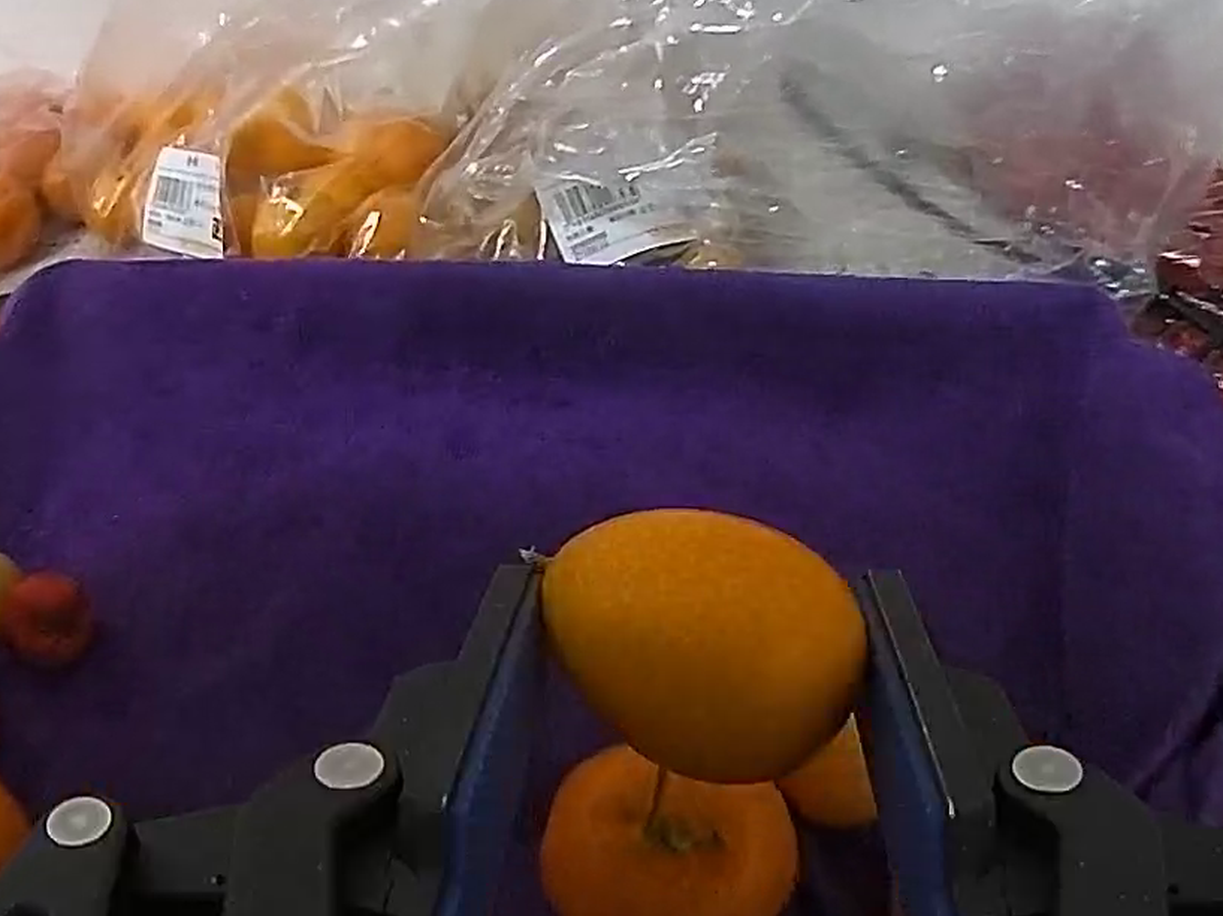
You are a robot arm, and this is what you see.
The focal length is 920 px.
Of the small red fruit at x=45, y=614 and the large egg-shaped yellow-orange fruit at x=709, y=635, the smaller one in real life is the small red fruit.
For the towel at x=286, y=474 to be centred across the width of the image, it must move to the right.
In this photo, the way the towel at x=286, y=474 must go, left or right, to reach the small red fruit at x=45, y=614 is left.
